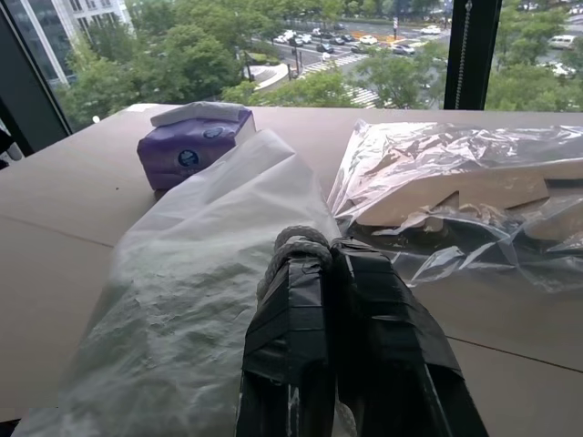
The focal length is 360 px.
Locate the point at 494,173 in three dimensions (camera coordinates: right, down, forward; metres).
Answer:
(0.155, -0.034, 0.267)

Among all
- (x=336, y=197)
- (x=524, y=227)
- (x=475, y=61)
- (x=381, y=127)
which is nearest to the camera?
(x=524, y=227)

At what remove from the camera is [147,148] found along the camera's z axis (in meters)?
0.385

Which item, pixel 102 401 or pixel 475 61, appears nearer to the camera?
pixel 102 401

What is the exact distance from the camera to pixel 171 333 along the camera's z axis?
11.5cm

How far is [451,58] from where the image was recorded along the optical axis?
66.4 cm

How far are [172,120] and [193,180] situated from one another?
0.612 feet

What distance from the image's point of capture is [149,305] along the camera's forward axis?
0.125 meters

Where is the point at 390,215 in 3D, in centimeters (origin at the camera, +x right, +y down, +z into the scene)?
(7.9, -0.2, 27.6)

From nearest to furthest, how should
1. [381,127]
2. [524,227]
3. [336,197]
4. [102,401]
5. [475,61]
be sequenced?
[102,401] < [524,227] < [336,197] < [381,127] < [475,61]

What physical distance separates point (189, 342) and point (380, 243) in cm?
19.4

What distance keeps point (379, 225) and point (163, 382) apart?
20.7cm

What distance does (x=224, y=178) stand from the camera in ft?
0.787

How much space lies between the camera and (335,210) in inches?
12.05

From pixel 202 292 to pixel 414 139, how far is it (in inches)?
11.38

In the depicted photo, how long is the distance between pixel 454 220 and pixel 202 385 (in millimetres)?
222

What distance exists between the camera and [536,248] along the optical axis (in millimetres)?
236

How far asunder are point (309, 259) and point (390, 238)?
0.681ft

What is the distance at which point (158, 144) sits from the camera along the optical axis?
1.238 feet

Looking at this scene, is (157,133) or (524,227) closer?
(524,227)

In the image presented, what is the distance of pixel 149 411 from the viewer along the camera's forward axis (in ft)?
0.316

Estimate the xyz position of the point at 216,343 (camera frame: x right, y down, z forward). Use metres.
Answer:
(-0.022, 0.039, 0.111)

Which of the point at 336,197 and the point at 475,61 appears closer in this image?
the point at 336,197
